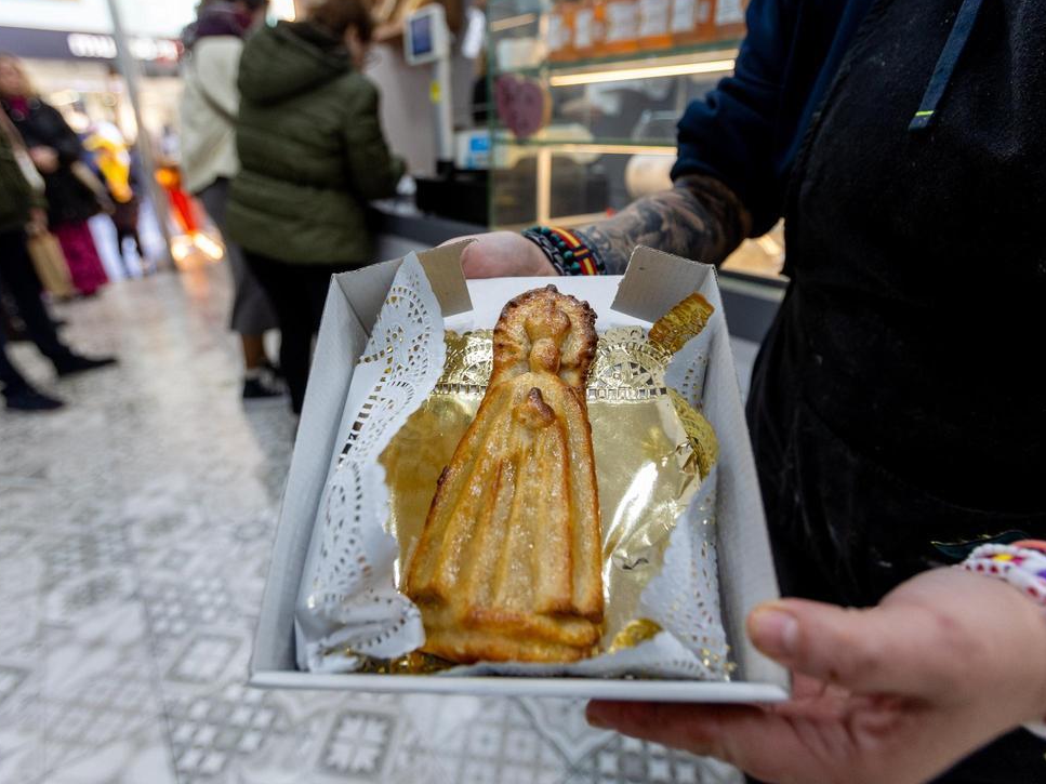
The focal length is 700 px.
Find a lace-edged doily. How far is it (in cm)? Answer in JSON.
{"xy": [362, 509], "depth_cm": 28.8}
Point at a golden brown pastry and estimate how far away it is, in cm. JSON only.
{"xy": [518, 502], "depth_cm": 34.4}
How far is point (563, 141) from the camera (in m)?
1.034
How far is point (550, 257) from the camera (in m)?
0.462
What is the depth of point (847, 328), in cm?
39.5
